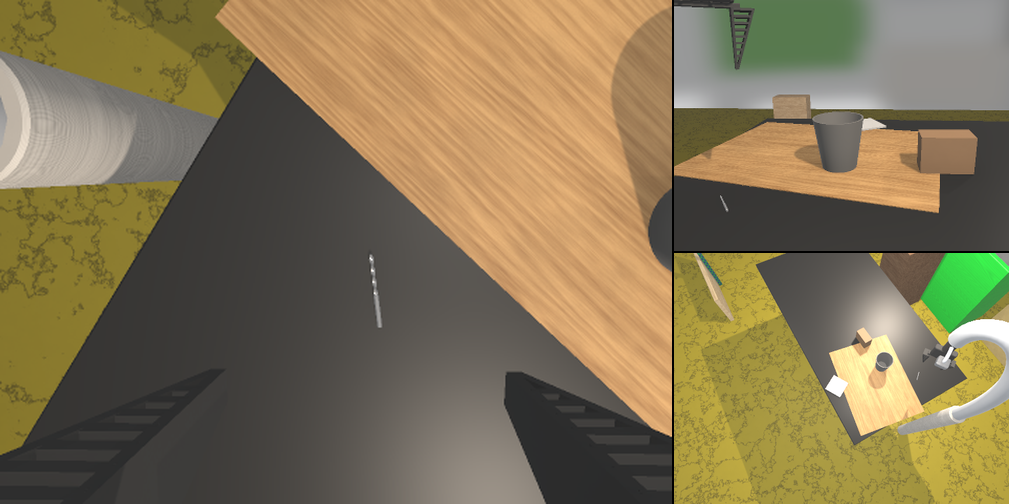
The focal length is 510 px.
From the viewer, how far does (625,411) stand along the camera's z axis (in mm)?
334

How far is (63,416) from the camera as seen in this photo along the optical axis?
37.4 centimetres

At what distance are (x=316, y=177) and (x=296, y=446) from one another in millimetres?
187

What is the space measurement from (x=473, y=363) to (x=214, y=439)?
0.620 feet

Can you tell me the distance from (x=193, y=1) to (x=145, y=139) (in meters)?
0.90

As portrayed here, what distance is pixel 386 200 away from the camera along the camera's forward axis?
1.077ft

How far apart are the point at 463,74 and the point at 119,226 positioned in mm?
1184

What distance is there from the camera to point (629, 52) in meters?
0.30

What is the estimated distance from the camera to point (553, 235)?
1.048 feet

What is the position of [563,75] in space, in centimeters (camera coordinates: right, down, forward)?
(13.9, -10.8, 30.4)

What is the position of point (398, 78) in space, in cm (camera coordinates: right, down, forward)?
(3.9, -10.7, 31.4)

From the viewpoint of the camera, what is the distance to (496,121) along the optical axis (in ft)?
1.02

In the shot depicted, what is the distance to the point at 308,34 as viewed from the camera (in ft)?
1.04

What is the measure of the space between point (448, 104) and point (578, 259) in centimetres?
13.0

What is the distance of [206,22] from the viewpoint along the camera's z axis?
122.1 centimetres

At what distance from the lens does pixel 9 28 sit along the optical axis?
127.0 cm

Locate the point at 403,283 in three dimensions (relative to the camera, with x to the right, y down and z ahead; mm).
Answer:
(45, 21, 336)

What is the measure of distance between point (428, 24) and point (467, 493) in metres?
0.31
